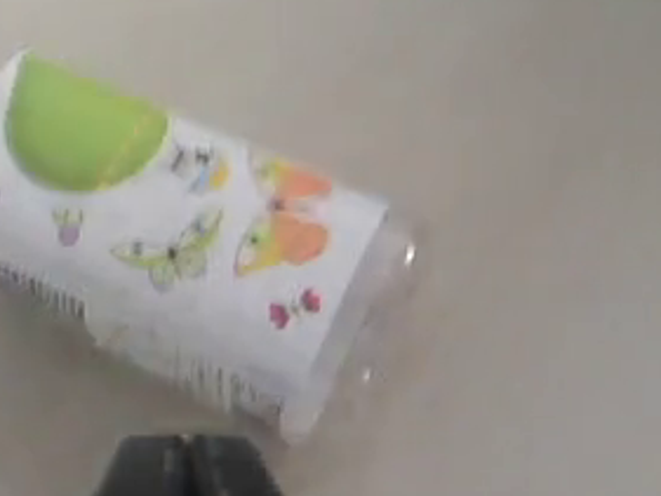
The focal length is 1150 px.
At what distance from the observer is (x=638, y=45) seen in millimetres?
377

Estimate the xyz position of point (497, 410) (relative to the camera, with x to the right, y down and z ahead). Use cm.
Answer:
(4.6, 4.5, 33.4)

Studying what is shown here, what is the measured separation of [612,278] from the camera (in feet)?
1.145

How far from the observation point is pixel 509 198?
0.358 m

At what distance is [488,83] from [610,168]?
0.147 feet

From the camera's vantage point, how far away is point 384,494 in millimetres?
324

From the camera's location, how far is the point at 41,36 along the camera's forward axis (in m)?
0.376

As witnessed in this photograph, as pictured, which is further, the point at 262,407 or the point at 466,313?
the point at 466,313

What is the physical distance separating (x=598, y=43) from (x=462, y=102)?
47 millimetres

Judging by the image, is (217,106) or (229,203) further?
(217,106)

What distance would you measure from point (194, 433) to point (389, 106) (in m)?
0.119

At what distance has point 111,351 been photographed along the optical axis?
30.4cm

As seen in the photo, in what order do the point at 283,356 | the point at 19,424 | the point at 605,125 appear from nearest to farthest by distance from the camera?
1. the point at 283,356
2. the point at 19,424
3. the point at 605,125

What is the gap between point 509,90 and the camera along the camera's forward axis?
1.215 ft

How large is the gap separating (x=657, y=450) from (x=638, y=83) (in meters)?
0.113

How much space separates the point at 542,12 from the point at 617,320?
103mm

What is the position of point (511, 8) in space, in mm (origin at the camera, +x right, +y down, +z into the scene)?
(57, -77, 381)

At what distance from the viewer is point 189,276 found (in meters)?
0.280

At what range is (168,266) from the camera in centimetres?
28.1

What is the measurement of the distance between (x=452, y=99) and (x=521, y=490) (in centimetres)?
12.1

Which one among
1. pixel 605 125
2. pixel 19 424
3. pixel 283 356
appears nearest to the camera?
pixel 283 356

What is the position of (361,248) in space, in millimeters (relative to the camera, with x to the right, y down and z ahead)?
(7, 0, 285)

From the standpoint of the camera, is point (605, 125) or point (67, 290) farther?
point (605, 125)
